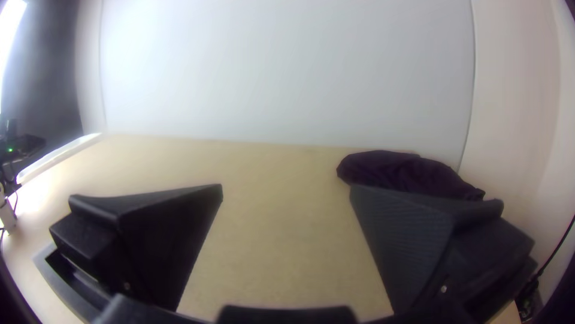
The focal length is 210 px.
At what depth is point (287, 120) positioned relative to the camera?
68.4 centimetres

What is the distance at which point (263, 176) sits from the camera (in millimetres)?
419

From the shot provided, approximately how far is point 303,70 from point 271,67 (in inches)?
4.09

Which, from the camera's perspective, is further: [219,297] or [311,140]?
[311,140]

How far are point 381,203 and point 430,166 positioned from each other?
339 mm

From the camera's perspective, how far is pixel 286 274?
0.198 metres

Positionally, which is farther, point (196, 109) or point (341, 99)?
point (196, 109)

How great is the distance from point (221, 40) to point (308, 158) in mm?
505

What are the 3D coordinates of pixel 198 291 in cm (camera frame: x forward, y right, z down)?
(16.3, -9.8, 17.0)

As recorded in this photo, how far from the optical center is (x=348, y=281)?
0.181m

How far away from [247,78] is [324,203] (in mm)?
501

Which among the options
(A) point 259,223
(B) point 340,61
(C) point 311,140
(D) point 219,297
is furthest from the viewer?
(C) point 311,140

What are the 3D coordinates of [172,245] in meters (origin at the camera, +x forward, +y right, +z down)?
(0.059, -0.042, 0.039)

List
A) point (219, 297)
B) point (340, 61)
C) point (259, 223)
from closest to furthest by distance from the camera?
point (219, 297) < point (259, 223) < point (340, 61)

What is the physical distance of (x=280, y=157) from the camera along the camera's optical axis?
505 millimetres

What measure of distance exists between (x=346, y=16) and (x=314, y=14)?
0.102m

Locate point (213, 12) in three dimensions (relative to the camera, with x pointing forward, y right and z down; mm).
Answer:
(614, -271, -453)

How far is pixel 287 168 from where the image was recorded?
44.9cm

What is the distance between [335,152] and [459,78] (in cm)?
54.4

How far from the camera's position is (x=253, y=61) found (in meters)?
0.645

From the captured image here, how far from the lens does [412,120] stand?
604mm

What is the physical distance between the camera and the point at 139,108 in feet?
2.690
